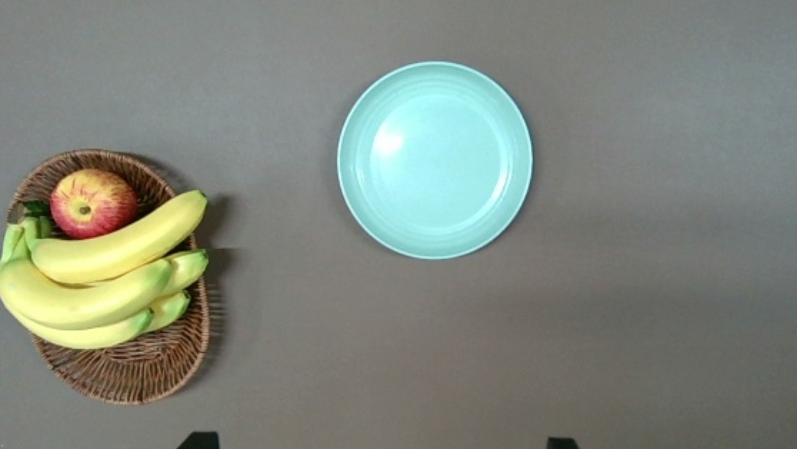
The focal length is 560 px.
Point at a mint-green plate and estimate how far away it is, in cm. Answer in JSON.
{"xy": [434, 160], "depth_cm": 58.0}
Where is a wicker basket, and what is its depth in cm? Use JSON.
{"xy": [129, 366], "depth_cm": 62.6}
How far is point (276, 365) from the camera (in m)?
0.632
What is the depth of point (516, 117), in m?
0.558
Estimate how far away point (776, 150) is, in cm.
57.4
